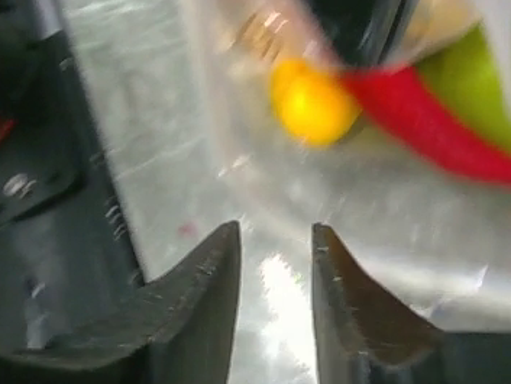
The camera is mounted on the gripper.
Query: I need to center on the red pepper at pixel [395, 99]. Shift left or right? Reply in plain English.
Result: My answer: right.
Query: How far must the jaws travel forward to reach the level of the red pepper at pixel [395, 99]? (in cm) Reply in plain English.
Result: 8 cm in the pointing direction.
